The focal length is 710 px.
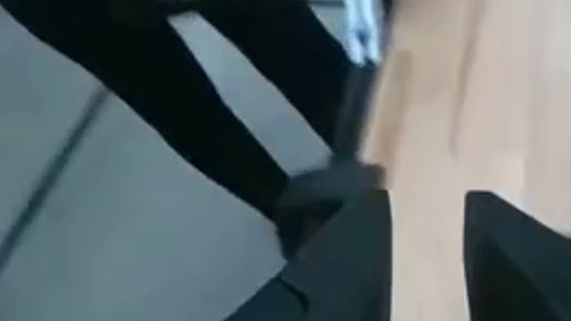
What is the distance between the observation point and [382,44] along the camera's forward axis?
48.3 centimetres

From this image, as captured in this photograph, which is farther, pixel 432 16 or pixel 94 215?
pixel 94 215

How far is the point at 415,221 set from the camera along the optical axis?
36.8cm

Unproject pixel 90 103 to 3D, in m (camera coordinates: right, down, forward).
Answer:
(-0.570, -0.172, 2.159)

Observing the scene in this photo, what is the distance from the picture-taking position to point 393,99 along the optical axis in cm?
44.3

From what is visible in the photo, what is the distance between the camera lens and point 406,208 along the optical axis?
376 millimetres

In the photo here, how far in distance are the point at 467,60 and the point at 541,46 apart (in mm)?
47

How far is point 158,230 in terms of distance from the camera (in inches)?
63.30

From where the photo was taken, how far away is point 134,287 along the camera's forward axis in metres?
1.53

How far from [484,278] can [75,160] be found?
196.8 centimetres

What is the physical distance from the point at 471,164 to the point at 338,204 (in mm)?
75

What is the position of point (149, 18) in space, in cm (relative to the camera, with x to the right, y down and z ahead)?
(-12.3, -13.0, 65.4)

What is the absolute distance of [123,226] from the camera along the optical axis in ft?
5.50

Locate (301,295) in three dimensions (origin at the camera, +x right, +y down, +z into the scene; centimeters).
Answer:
(0.2, 1.3, 7.2)

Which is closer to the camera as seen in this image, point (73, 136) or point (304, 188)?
point (304, 188)

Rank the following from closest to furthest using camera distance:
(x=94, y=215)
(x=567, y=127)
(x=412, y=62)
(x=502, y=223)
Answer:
(x=502, y=223), (x=567, y=127), (x=412, y=62), (x=94, y=215)

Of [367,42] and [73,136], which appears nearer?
[367,42]

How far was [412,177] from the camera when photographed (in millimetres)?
389

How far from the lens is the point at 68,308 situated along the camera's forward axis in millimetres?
1578

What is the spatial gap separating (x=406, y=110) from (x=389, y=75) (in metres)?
0.04

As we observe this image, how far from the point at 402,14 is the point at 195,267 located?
106.4cm

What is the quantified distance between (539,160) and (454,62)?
0.11 meters

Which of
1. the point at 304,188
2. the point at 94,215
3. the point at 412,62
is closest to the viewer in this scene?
the point at 304,188
